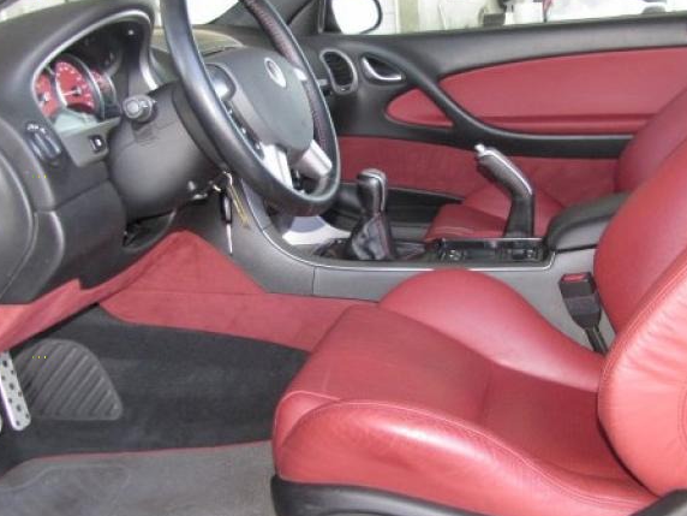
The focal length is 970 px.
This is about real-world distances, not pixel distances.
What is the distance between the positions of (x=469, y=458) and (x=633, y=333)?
0.85ft

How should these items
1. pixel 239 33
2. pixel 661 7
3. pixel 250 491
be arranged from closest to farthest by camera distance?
pixel 250 491 → pixel 239 33 → pixel 661 7

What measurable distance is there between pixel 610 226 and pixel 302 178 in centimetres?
65

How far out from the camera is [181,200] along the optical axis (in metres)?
1.90

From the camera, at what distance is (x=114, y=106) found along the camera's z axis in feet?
5.85

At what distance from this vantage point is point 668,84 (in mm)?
2910

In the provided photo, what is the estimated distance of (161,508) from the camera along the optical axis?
201cm

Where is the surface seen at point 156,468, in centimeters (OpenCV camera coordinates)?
(-40, 46, 216)

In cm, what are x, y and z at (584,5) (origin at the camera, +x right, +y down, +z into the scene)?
(83, -87, 327)

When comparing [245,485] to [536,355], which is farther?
[245,485]

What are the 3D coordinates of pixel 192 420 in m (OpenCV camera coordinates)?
(-0.34, 0.36, 2.22)

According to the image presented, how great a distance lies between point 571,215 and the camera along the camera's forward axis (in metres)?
2.13

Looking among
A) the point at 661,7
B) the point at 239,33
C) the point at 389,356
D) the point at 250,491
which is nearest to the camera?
the point at 389,356

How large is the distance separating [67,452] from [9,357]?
260mm

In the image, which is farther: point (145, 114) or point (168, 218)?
point (168, 218)

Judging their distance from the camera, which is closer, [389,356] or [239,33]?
[389,356]

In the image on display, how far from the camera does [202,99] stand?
1550 mm

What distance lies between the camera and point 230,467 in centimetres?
215

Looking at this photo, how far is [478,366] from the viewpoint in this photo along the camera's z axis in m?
1.63

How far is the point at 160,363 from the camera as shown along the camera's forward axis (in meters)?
2.20

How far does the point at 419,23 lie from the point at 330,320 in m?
1.69

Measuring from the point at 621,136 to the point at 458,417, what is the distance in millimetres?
1912

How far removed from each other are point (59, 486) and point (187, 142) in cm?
80
